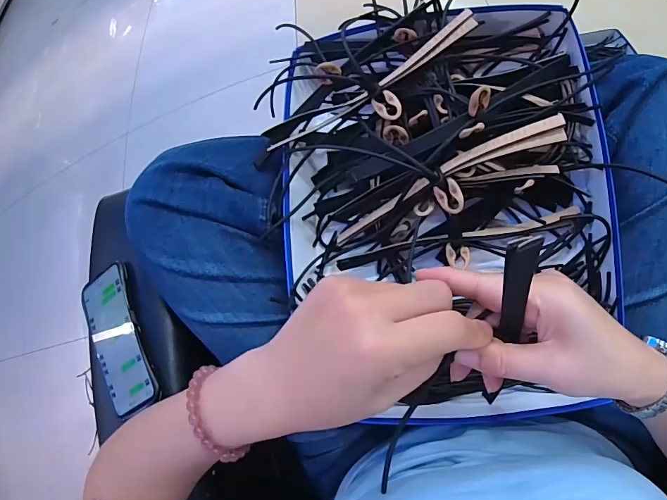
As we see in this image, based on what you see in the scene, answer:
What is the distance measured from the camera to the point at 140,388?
0.403 m

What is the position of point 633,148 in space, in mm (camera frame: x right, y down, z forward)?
(246, -93, 294)

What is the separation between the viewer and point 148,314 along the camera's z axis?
44.1 centimetres

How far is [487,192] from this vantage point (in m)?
0.358

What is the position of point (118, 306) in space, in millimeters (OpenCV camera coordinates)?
(-241, 55, 434)

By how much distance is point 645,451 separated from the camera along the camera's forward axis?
0.281 meters

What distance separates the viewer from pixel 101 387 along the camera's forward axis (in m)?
0.421

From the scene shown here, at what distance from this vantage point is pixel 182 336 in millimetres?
444

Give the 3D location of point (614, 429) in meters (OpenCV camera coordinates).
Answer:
(0.249, 0.164, 0.307)

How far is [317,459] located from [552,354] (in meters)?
0.320

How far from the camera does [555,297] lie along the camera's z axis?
0.200 meters

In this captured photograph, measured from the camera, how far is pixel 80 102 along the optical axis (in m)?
1.445

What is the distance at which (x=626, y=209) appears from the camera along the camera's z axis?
30.7cm
